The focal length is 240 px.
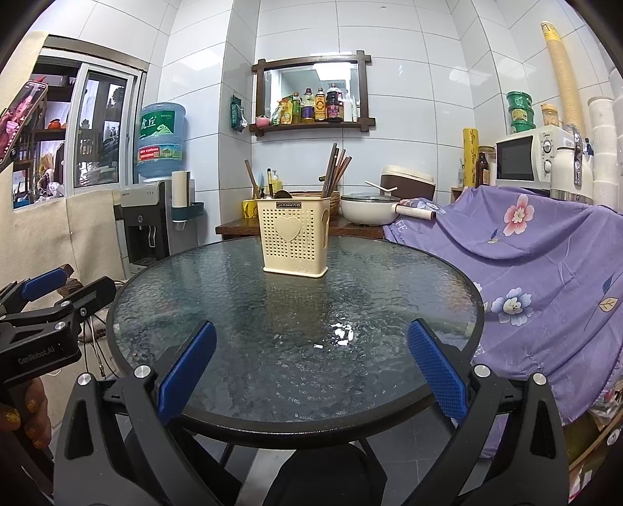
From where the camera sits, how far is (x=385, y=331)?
30.0 centimetres

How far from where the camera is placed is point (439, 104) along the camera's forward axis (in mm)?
1153

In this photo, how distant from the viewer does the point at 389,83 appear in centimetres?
118.1

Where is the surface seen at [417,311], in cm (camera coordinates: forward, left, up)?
(34.2, -16.7, -9.6)

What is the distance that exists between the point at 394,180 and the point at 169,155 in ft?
3.71

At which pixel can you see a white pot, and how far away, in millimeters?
(370, 214), 997 millimeters

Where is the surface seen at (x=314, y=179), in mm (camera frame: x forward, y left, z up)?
(1439, -19, 442)

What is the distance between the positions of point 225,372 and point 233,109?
1.33 metres

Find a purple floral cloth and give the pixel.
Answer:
(544,248)

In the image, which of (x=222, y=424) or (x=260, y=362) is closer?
(x=222, y=424)

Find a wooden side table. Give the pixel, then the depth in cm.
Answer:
[241, 227], 110.3 cm

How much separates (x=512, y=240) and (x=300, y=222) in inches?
27.87

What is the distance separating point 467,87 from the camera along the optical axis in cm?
106.4

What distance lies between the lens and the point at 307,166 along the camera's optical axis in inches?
56.15

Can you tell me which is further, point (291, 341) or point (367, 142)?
point (367, 142)

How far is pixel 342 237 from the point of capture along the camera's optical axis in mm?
850

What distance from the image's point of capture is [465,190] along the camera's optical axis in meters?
1.05

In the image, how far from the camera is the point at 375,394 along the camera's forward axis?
0.638 ft

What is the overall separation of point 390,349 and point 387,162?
4.294 feet

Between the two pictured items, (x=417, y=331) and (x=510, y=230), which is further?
(x=510, y=230)
